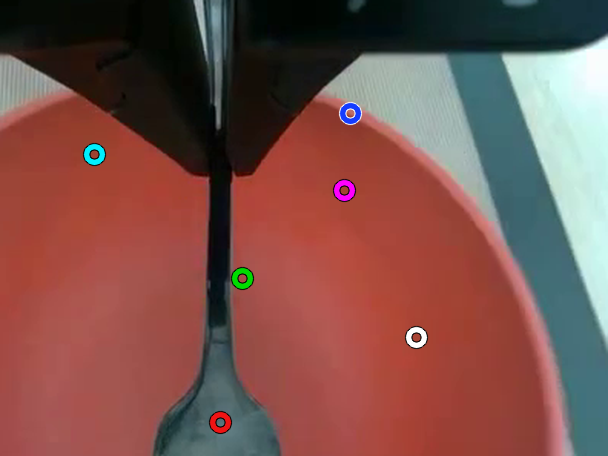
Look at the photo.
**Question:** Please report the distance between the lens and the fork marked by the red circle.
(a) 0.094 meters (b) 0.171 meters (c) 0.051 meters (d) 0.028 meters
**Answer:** a

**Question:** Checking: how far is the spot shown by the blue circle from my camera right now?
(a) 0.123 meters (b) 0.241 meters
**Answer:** a

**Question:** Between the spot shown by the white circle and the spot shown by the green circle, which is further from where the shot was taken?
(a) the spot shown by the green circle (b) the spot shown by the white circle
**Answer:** a

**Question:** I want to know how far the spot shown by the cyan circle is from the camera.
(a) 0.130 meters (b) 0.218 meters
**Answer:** a

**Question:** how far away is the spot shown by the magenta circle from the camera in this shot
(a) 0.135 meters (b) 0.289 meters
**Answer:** a

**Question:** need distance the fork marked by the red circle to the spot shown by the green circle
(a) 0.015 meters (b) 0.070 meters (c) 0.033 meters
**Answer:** b

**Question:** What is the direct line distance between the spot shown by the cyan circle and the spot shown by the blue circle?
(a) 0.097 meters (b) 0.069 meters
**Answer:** b

